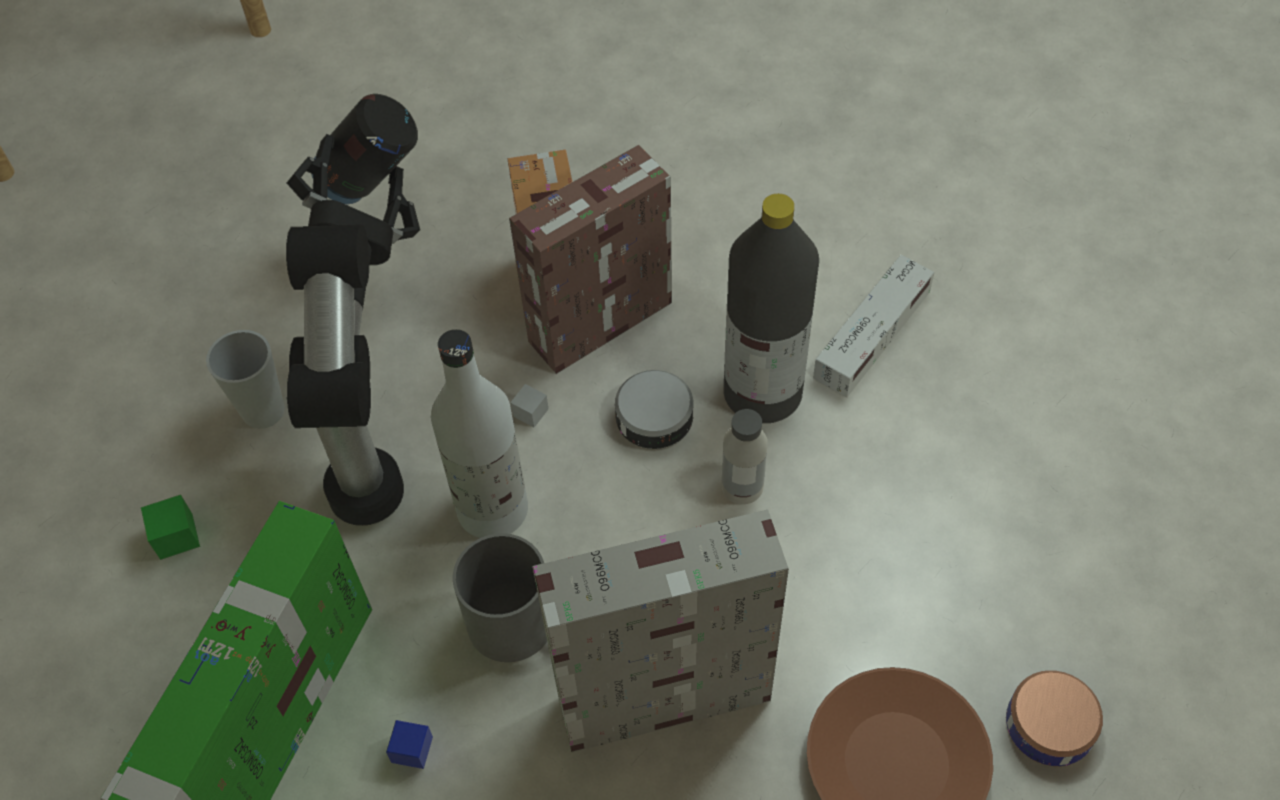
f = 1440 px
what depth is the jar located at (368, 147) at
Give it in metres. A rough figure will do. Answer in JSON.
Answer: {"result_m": 1.5}
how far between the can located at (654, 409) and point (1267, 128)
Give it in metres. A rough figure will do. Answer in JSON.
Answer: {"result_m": 0.9}
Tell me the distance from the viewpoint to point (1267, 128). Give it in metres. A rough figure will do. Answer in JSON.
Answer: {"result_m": 1.8}
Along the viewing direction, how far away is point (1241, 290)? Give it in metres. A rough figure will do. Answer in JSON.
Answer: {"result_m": 1.7}
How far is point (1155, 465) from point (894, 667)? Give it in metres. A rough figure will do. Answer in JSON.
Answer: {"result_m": 0.4}
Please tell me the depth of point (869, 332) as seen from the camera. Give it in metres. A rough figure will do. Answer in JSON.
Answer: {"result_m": 1.6}
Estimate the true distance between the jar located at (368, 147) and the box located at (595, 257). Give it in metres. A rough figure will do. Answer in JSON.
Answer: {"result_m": 0.3}
